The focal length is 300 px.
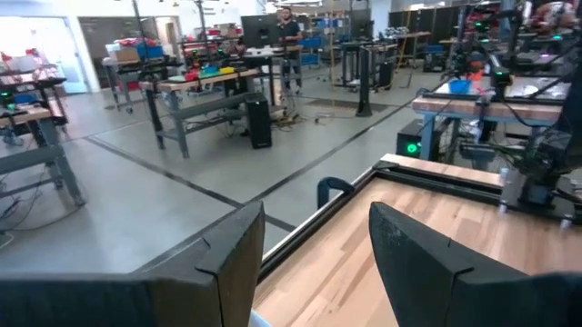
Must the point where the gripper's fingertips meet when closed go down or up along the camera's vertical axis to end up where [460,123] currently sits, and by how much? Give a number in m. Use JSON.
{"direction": "up", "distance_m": 0.398}

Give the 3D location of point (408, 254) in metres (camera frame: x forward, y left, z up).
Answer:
(0.077, -0.030, -0.023)

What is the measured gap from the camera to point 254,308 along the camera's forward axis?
0.473 m

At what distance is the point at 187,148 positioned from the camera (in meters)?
3.667

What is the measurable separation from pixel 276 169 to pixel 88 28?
16.914 ft

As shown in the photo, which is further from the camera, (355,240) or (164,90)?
(164,90)

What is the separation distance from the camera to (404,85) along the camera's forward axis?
614.5cm

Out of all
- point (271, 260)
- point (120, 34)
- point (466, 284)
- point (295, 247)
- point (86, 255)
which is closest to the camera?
point (466, 284)

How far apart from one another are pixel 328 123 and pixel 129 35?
4.454 meters

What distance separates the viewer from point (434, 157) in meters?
2.065

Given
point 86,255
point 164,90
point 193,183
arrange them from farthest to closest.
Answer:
1. point 164,90
2. point 193,183
3. point 86,255

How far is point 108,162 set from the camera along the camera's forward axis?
3593mm

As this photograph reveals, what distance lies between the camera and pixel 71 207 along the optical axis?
2.662 metres

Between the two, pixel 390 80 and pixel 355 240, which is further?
pixel 390 80

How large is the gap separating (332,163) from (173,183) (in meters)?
1.634

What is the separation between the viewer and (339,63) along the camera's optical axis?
20.591 feet

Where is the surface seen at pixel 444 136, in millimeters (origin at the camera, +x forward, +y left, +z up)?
(2573, -1329, 257)

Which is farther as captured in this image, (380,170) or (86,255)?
(86,255)

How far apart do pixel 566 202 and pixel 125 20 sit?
6972 mm

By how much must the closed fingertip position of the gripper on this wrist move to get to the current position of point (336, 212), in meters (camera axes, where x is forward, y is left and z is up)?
(0.594, -0.095, -0.091)

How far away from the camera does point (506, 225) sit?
608 mm

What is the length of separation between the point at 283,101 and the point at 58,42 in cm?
430.3

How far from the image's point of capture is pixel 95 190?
2930 mm

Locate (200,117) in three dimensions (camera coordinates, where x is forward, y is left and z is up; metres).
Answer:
(4.151, 1.304, 0.683)

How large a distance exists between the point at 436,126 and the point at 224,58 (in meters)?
2.736

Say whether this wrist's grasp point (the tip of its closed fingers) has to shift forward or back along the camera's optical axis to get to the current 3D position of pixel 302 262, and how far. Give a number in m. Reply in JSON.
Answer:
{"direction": "forward", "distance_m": 0.450}

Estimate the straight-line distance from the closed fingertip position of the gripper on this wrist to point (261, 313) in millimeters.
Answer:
418
